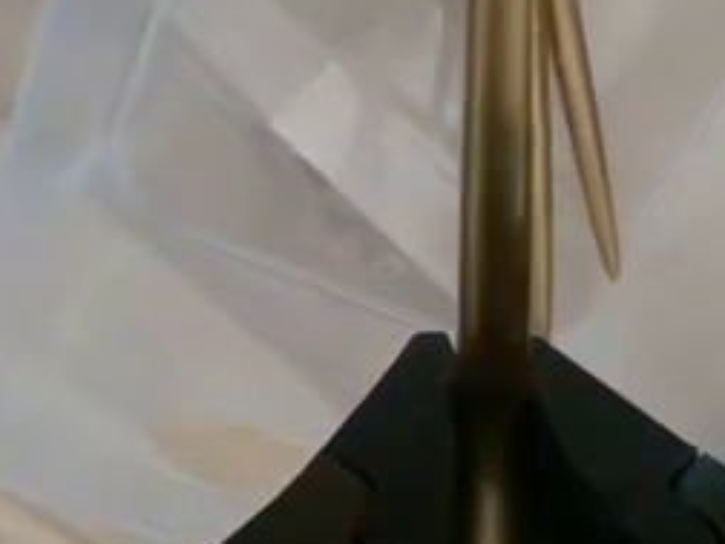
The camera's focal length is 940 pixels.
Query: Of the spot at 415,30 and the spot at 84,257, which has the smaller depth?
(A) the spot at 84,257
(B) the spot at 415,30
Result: B
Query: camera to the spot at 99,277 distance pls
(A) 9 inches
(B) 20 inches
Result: A
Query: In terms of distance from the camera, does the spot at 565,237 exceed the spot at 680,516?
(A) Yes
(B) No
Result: A
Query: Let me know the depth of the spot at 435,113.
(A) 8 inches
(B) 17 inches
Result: A
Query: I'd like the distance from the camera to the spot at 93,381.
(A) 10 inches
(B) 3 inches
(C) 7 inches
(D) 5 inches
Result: A
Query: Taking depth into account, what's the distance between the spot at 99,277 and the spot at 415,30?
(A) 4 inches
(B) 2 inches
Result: A
